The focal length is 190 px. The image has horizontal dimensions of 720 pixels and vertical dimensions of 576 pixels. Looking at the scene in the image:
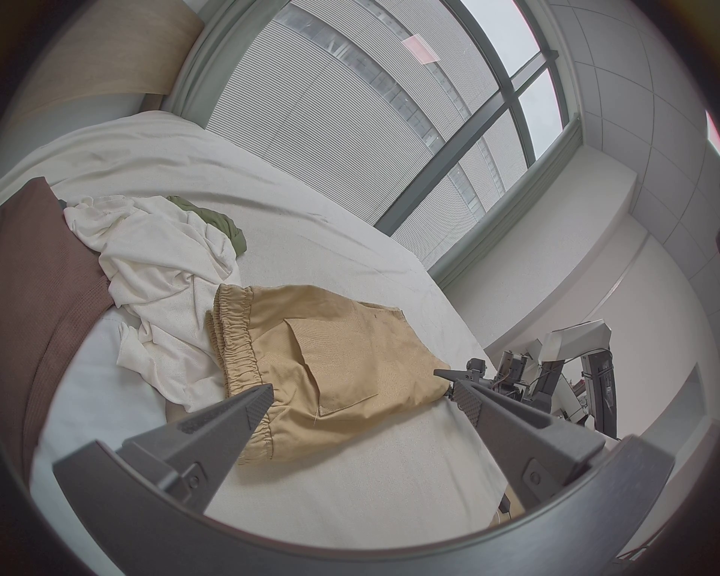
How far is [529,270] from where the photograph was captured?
4.811 feet

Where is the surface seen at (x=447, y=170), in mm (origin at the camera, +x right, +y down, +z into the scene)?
(641, -853, 1186)

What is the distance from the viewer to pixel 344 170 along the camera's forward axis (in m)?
1.12

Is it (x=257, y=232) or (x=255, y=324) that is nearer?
(x=255, y=324)

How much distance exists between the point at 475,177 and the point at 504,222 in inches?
23.57

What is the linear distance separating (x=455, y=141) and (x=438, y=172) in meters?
0.30

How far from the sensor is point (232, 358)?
13.8 cm

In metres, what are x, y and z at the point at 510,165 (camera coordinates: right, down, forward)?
(1.396, -1.125, 1.301)

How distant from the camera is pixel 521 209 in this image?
59.07 inches

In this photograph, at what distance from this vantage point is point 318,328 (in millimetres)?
245

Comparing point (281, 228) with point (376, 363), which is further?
point (281, 228)

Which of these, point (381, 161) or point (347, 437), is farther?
point (381, 161)

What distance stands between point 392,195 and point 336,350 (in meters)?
1.40

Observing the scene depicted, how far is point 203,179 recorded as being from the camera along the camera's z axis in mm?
349

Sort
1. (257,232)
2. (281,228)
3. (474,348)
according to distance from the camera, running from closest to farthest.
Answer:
(257,232) → (281,228) → (474,348)

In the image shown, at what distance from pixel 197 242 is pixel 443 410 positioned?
53.7cm

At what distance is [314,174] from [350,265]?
84.9 cm

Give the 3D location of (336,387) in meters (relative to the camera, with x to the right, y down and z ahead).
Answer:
(-0.023, 0.103, 0.186)

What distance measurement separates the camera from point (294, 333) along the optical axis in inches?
8.11

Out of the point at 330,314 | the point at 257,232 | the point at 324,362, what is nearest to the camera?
the point at 324,362

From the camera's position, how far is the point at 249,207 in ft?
1.35

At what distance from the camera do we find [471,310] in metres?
1.79

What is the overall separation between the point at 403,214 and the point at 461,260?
0.81 meters
